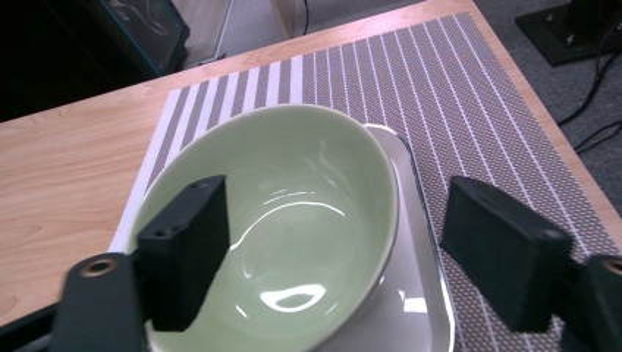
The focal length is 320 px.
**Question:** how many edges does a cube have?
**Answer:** 12

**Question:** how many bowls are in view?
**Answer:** one

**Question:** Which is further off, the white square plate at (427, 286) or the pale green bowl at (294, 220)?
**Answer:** pale green bowl

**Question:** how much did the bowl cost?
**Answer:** can't tell from the photo

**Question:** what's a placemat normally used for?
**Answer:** protecting the table under dishes

